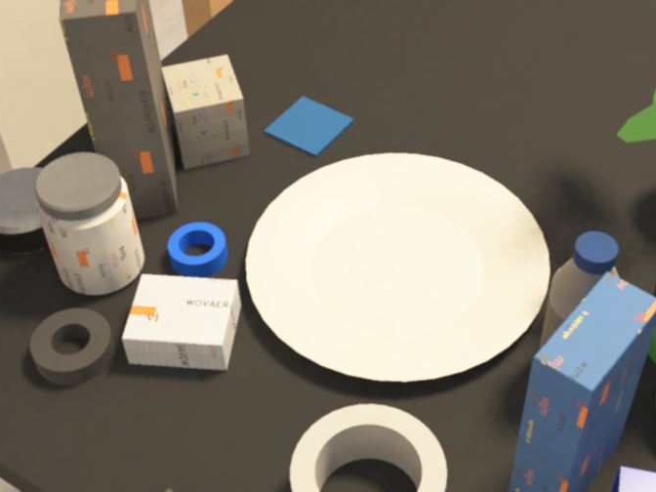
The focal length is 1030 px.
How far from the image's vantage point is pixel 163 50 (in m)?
2.612

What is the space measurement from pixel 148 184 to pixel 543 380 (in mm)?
442

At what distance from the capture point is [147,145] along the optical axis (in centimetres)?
90.5

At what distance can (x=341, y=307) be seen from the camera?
88.4 cm

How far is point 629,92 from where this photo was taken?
3.502 ft

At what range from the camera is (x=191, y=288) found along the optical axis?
2.834ft

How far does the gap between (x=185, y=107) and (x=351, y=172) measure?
0.543ft

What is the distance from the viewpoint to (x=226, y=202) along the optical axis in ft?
3.215

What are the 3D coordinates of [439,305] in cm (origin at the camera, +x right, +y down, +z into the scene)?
(9.5, 5.0, 88.1)

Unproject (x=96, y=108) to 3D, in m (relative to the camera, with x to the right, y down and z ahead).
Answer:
(-0.193, -0.114, 0.868)

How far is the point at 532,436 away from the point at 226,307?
28.3cm

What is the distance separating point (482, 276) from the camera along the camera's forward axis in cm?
90.1

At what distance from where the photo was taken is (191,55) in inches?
44.68

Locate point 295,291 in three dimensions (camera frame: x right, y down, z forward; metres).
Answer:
(-0.028, 0.039, 0.891)

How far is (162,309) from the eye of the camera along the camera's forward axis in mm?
849

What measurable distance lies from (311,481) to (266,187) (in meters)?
0.350

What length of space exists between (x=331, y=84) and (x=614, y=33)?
323 millimetres

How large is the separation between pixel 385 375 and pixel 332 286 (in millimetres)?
114
